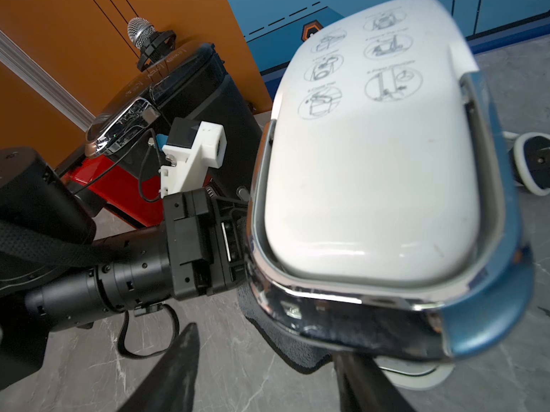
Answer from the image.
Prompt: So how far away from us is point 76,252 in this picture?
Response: 15.0 centimeters

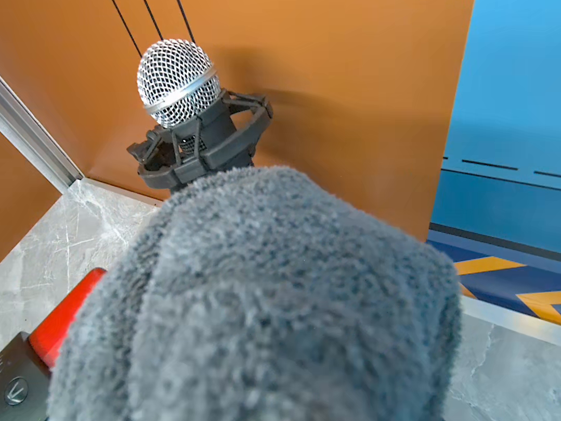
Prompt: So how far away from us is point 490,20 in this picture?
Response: 19.6 centimeters

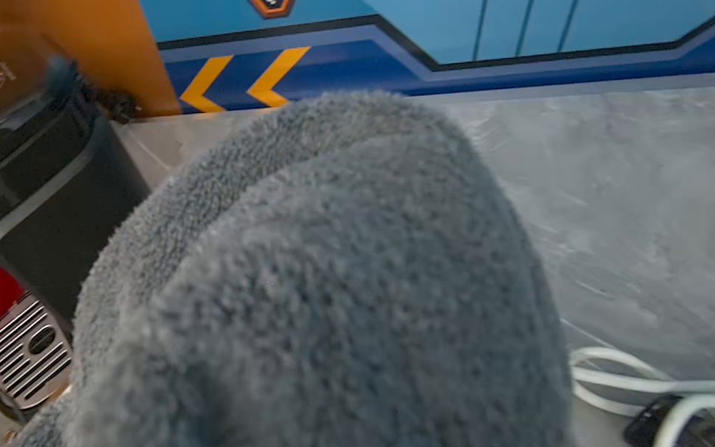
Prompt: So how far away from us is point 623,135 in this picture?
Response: 51.1 centimeters

